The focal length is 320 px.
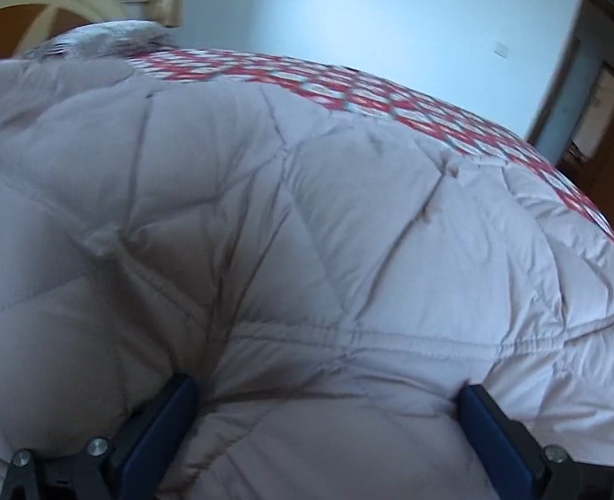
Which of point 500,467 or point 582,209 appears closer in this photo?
point 500,467

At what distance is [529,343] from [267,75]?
0.699 metres

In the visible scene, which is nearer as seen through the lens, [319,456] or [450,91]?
[319,456]

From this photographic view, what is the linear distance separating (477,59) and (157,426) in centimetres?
225.1

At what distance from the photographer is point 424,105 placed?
2.596ft

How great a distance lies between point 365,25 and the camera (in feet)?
5.195

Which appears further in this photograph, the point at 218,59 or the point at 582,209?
the point at 218,59

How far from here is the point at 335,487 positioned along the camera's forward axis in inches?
2.65

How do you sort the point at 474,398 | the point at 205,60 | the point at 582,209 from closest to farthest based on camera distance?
the point at 474,398
the point at 582,209
the point at 205,60

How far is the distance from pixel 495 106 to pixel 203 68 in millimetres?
1894

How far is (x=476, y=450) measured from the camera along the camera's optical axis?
0.074 m

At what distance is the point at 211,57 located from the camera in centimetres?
84.1

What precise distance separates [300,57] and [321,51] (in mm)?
139

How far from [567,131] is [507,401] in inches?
172.60

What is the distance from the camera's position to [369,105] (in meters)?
0.553

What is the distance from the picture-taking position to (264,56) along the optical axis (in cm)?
97.6

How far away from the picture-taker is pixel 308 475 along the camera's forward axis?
0.071 m

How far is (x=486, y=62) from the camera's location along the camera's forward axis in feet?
5.037

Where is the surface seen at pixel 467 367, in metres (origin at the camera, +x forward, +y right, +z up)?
(0.099, 0.059, -0.042)

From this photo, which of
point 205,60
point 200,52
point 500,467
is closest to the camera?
point 500,467

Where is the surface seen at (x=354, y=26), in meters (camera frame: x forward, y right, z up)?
(1.597, 0.263, 1.413)

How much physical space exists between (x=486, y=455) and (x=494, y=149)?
0.693 m

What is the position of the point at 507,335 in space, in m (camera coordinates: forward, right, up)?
(0.106, 0.081, -0.032)
